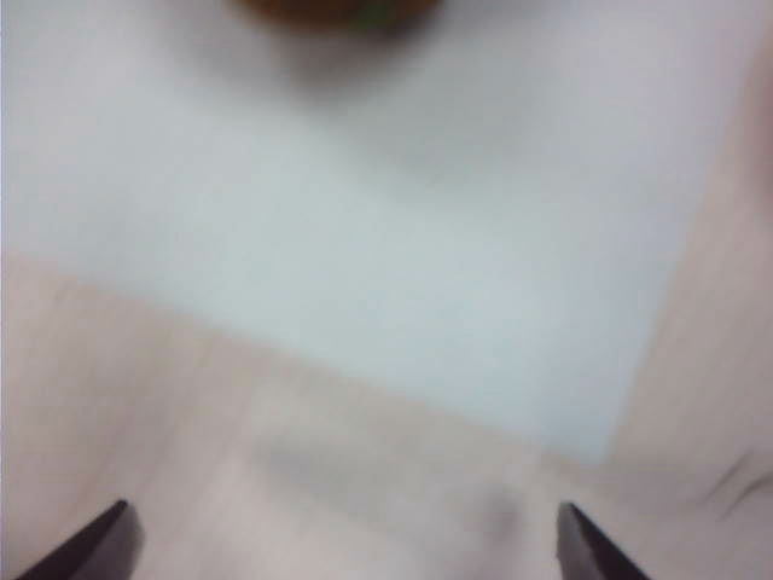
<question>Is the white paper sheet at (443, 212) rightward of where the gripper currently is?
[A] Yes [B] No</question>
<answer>[A] Yes</answer>
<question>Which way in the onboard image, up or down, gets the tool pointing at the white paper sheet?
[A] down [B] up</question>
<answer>[B] up</answer>
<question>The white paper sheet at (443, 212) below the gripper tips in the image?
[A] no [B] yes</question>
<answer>[A] no</answer>
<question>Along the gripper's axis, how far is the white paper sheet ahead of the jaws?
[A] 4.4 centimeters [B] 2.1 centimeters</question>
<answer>[A] 4.4 centimeters</answer>
